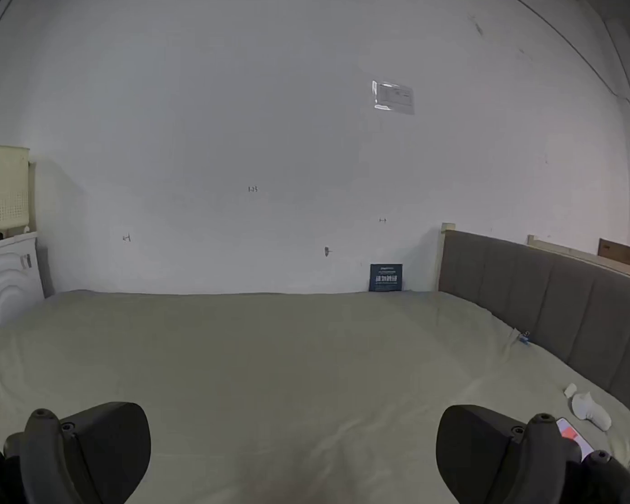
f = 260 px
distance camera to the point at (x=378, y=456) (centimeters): 32
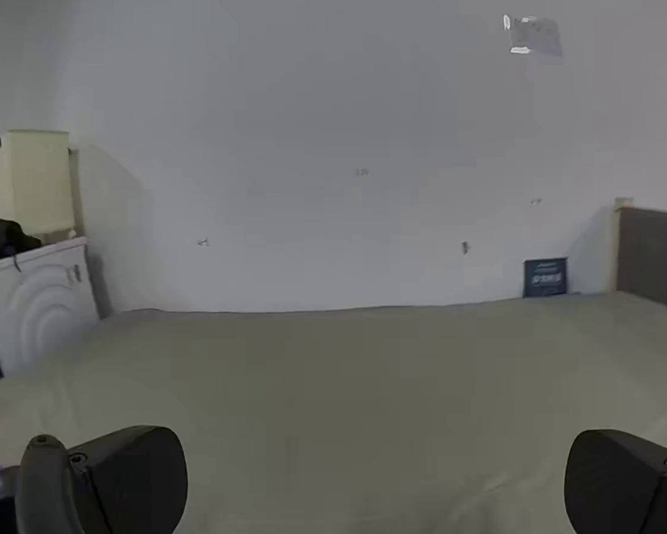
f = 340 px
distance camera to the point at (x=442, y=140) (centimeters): 107
